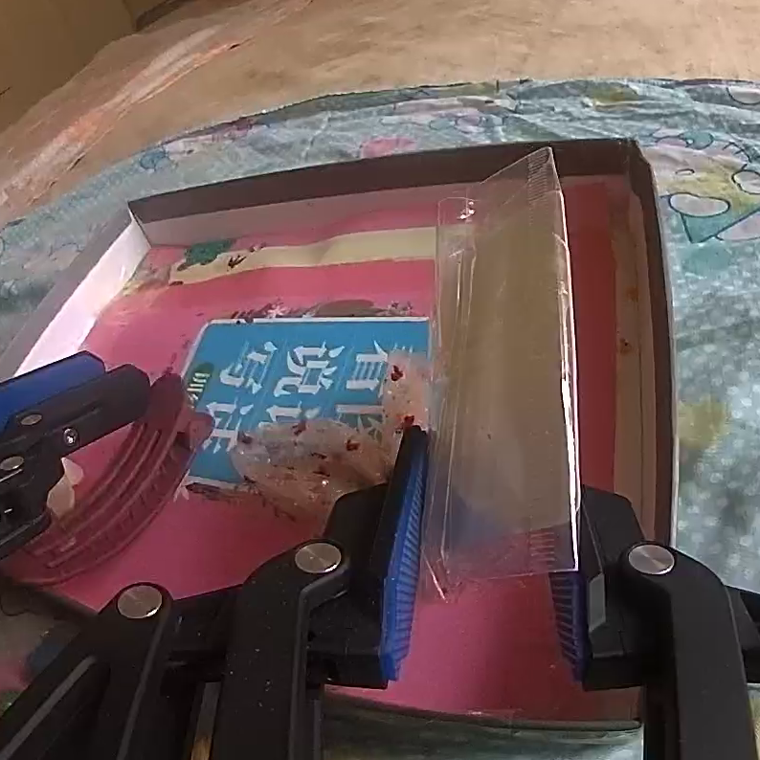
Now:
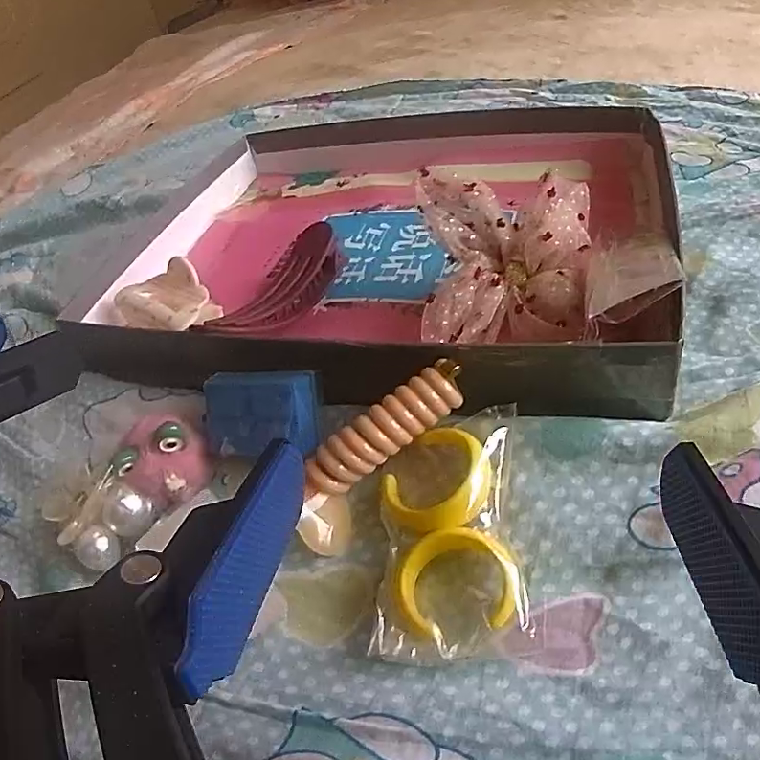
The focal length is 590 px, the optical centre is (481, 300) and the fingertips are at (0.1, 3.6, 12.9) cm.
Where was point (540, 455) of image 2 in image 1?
out of view
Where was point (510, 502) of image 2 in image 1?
out of view
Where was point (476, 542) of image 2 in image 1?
out of view
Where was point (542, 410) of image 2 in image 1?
[442, 750]
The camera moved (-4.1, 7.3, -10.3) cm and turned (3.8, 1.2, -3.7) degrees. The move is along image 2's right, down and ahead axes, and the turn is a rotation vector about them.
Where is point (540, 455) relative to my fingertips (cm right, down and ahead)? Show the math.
Match in image 1: out of view, so can't triangulate
Depth ~ 19.4 cm
Right of the camera = (x - centre x) * depth / focal length = (540 - 481) * 19.4 / 590 = 1.9 cm
Down from the camera = (y - centre y) * depth / focal length = (455 - 300) * 19.4 / 590 = 5.1 cm
From the fingertips = (right, down, depth) - fingertips = (1.9, 5.1, 19.4) - (0.1, 3.6, 12.9) = (1.8, 1.5, 6.5) cm
Between the fingers? no
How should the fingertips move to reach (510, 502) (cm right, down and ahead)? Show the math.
Match in image 1: out of view, so can't triangulate
Depth ~ 18.4 cm
Right of the camera ~ 0.9 cm
Down from the camera ~ 6.6 cm
From the fingertips = (right, down, depth) - fingertips = (0.9, 6.6, 18.4) - (0.1, 3.6, 12.9) = (0.8, 3.0, 5.5) cm
Between the fingers? no
